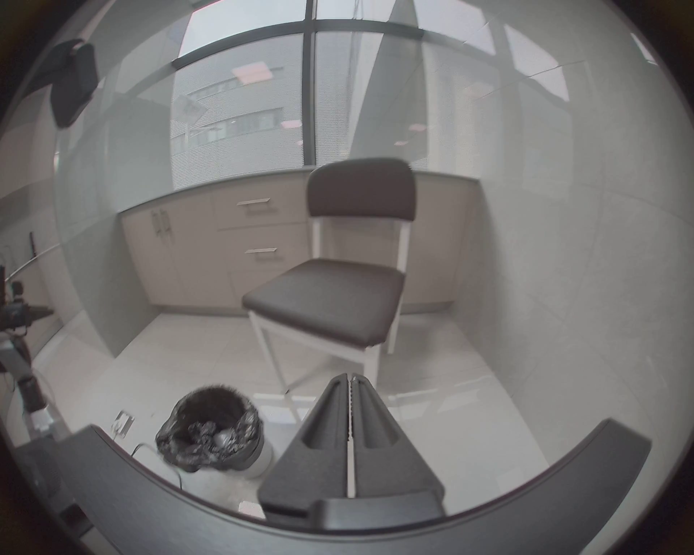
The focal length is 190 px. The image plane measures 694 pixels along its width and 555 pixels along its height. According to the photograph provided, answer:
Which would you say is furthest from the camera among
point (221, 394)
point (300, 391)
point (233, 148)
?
point (233, 148)

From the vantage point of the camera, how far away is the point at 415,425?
52.1cm

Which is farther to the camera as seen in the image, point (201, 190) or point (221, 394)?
point (201, 190)

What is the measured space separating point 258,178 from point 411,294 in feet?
3.005

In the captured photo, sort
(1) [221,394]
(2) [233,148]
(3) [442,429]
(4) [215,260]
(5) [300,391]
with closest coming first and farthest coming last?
(1) [221,394] → (3) [442,429] → (5) [300,391] → (4) [215,260] → (2) [233,148]

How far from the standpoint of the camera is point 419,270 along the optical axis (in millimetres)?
905

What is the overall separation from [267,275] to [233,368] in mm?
475

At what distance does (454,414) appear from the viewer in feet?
1.752

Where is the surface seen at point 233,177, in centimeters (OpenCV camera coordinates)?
(-49.0, -43.2, 67.8)

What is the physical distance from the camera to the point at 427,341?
88.5 cm

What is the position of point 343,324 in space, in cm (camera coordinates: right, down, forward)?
(-0.5, 8.7, 34.4)

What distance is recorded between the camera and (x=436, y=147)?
994 millimetres

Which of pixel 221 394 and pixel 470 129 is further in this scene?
pixel 470 129

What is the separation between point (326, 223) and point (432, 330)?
2.581 ft

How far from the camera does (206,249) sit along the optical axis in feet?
2.664

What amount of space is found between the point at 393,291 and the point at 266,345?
398 mm

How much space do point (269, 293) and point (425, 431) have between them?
26.32 inches

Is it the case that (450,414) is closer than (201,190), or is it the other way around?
(450,414)

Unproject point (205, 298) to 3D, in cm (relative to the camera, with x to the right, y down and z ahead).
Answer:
(-83.0, 11.9, 93.6)

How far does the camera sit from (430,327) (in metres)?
0.978

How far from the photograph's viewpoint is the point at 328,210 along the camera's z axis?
0.635m

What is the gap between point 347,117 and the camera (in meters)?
0.978

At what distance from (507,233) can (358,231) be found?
2.046 feet
